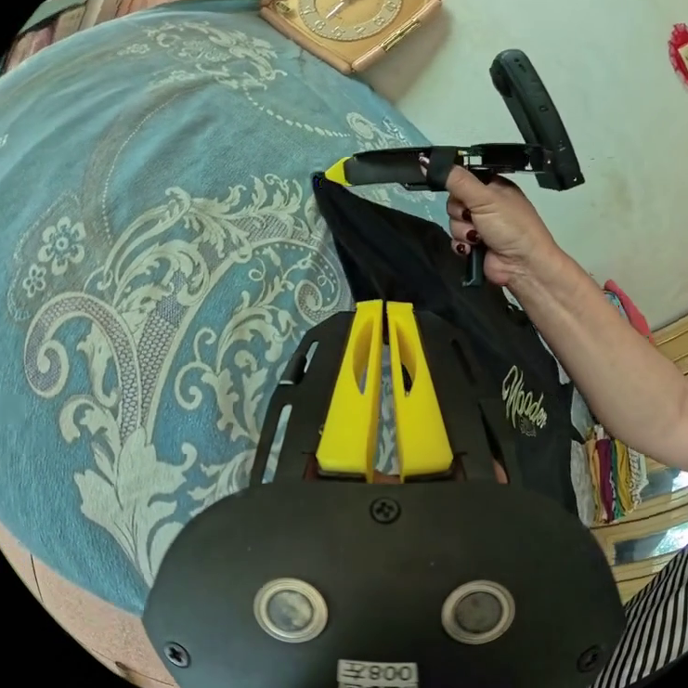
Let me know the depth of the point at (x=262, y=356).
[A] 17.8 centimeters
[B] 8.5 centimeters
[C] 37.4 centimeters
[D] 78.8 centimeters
[A] 17.8 centimeters

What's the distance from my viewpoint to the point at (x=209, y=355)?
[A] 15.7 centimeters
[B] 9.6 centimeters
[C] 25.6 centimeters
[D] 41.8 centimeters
[A] 15.7 centimeters

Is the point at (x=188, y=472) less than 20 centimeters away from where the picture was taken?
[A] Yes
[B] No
[A] Yes

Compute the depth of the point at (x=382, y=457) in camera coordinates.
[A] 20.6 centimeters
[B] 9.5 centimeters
[A] 20.6 centimeters

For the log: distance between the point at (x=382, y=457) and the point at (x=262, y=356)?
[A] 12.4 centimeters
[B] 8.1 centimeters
[A] 12.4 centimeters

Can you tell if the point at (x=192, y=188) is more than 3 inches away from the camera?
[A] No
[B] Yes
[B] Yes

